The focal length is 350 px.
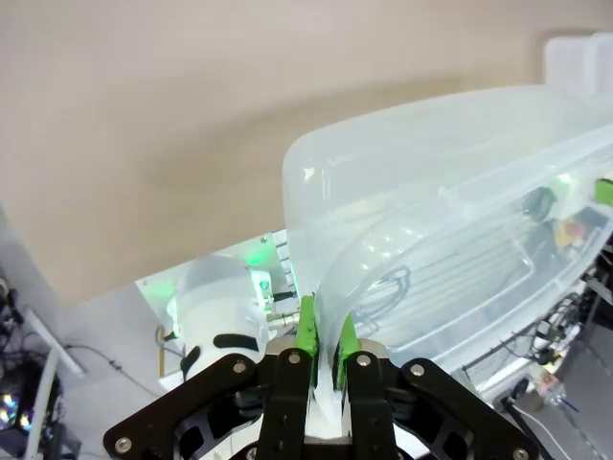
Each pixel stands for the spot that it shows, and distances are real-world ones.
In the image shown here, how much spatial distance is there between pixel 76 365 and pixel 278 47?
1.872 m

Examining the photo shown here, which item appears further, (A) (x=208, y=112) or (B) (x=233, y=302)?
(B) (x=233, y=302)

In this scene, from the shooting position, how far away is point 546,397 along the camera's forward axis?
85.5 centimetres

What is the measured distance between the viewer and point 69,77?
0.840 feet

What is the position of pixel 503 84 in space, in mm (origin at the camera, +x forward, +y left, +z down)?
(392, -270, -206)

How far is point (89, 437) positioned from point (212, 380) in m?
2.616

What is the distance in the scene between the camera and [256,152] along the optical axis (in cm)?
35.2

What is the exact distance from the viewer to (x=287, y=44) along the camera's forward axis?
307 mm

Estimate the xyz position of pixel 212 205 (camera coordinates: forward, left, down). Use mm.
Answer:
(366, 102, -32)

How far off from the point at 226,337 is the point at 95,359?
62.19 inches

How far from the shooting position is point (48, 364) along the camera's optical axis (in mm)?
1252

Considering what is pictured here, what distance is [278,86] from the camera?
12.79 inches

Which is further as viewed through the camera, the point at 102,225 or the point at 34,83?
the point at 102,225

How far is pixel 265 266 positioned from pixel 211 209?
0.232m

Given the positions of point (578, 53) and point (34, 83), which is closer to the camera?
point (34, 83)

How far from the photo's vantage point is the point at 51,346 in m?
1.373

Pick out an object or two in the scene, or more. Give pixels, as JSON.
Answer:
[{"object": "tub", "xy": [431, 172]}]

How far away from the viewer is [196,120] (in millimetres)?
318
